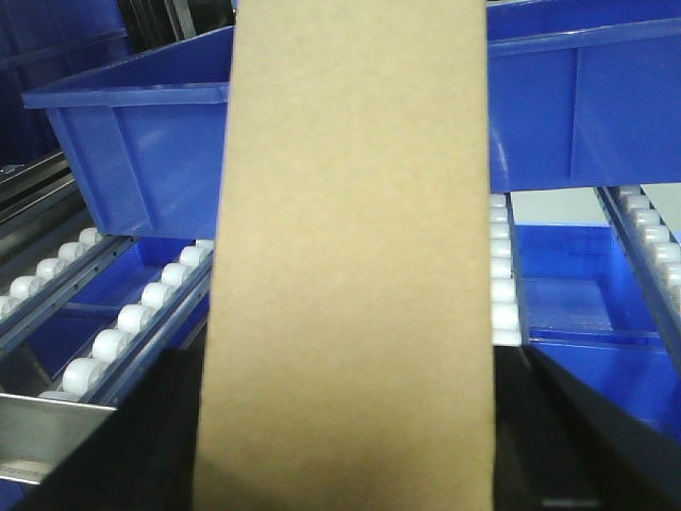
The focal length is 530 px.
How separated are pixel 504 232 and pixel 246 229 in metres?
0.530

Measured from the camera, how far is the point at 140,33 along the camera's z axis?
1.000 metres

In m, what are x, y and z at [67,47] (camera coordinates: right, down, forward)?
(-0.464, -0.325, 0.908)

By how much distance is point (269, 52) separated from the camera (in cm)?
9.4

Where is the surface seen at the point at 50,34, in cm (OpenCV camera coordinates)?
(-49.0, -34.5, 90.2)

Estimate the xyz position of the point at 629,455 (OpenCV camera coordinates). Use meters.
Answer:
(0.036, 0.027, 0.067)

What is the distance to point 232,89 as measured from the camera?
9.3 centimetres

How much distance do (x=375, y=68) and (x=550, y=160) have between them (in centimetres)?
52.4

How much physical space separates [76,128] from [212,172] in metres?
0.155

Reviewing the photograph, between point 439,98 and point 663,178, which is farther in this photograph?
point 663,178

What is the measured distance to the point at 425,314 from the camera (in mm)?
83

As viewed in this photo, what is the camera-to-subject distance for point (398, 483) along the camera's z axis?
8.2cm

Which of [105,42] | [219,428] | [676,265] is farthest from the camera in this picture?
[105,42]

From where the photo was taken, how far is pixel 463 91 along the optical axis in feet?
0.298

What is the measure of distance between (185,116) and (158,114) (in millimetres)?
30

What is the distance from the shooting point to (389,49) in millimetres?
91

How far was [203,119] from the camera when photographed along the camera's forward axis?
1.692 ft

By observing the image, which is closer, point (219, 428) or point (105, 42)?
point (219, 428)

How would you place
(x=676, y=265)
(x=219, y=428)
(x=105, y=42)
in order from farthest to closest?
(x=105, y=42)
(x=676, y=265)
(x=219, y=428)

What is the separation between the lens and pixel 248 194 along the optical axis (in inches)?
3.47

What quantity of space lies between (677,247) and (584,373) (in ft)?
1.703

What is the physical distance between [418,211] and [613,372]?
100.9 cm

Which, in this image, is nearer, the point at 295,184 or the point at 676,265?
the point at 295,184
